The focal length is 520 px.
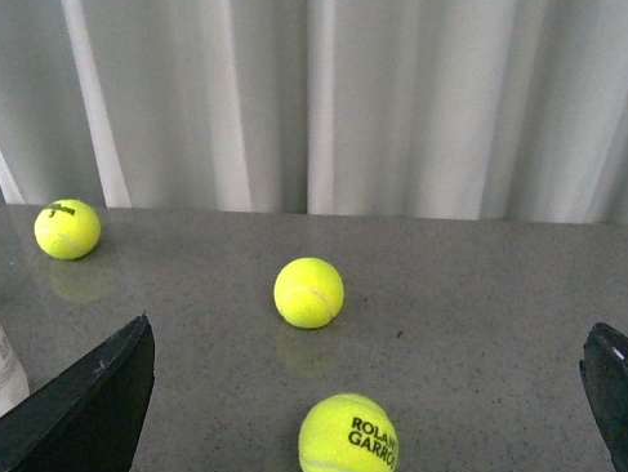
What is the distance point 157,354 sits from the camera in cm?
47.8

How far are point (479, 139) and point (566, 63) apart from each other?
0.134 metres

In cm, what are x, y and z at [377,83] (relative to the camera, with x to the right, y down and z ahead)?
(7.6, -18.5, 61.3)

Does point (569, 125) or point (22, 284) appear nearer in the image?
point (22, 284)

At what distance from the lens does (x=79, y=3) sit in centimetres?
54.8

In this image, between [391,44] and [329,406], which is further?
[391,44]

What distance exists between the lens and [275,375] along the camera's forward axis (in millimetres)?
455

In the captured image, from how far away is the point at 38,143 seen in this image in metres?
0.683

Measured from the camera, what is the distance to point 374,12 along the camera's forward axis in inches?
22.20

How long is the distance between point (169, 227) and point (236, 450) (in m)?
0.348

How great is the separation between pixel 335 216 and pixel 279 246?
0.345ft

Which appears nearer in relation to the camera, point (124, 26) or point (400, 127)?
point (124, 26)

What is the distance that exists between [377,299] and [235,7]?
0.351 metres

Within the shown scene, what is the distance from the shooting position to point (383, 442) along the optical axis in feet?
1.106

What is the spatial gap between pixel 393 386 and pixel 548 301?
21.5cm

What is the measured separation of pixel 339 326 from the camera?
20.02 inches

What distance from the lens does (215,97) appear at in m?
0.629

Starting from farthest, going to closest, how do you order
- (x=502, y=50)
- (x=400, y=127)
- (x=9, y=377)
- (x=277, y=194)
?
(x=277, y=194)
(x=400, y=127)
(x=502, y=50)
(x=9, y=377)

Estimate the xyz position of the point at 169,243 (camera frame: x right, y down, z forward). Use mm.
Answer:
(-178, 9, 634)

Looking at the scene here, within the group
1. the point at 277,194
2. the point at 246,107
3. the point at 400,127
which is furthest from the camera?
the point at 277,194

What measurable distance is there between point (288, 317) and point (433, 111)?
32.3 centimetres

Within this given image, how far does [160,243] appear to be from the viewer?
2.079 ft

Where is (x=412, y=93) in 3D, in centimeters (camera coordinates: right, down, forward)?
(12.2, -17.8, 63.4)
